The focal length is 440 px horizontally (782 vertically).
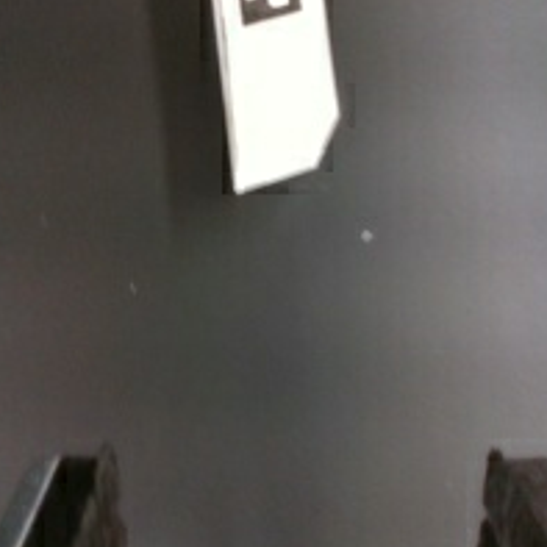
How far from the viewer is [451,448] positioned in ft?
0.520

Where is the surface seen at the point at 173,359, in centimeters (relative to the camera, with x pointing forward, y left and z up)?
(15.2, 3.5, -1.7)

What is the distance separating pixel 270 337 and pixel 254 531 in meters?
0.037

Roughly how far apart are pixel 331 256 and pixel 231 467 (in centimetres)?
5.5

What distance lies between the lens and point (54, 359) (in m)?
0.148

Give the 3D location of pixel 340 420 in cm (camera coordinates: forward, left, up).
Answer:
(15.5, -2.3, -2.9)

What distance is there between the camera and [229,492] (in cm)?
14.9

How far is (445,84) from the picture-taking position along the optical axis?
171 millimetres

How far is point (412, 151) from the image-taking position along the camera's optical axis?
0.168 meters

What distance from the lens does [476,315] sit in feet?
0.539

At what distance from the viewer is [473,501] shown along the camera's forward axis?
0.157 m

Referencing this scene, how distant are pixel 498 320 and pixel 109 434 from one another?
14.1 cm

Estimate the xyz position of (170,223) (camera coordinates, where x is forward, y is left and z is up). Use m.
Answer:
(0.156, 0.037, 0.010)

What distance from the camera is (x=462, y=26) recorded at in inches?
6.85

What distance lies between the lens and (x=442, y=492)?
15.7 cm

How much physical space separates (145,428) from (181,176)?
0.051 metres
